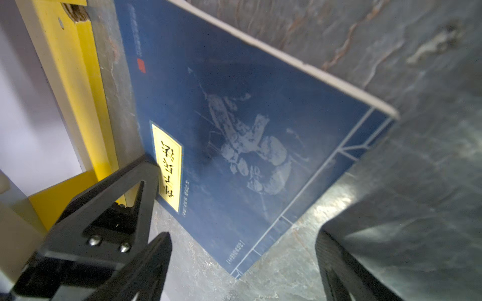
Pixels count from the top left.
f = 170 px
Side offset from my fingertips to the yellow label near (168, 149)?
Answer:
6.4 cm to the left
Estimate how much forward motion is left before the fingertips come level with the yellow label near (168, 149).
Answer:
7.0 cm
